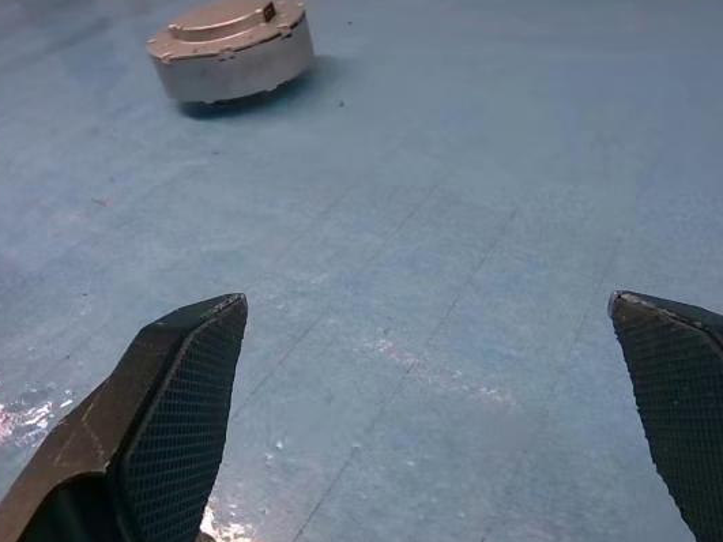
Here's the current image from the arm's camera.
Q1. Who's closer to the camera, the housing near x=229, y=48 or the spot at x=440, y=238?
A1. The spot at x=440, y=238

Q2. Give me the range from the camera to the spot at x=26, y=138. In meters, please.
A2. ~0.377 m

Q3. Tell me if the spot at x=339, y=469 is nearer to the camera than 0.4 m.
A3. Yep

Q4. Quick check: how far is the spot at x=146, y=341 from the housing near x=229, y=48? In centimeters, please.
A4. ~27.9 cm

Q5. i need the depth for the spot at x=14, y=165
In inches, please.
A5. ~13.7 in

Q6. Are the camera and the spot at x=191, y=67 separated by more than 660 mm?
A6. Nope

